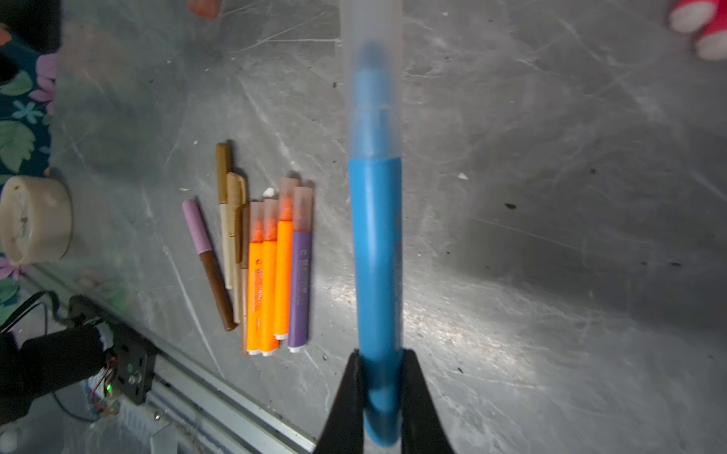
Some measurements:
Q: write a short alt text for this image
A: a blue marker held in a black gripper above a grey surface with other pens lying nearby.
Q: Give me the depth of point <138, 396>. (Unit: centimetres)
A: About 30.6 cm
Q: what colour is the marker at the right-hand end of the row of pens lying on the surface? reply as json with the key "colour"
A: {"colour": "purple"}
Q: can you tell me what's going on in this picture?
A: a gripper is holding a bright blue marker with a clear cap over a grey, scuffed surface, with a small row of pens and markers lying off to the left.
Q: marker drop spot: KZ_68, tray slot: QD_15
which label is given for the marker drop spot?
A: the marker drop spot is KZ_68.
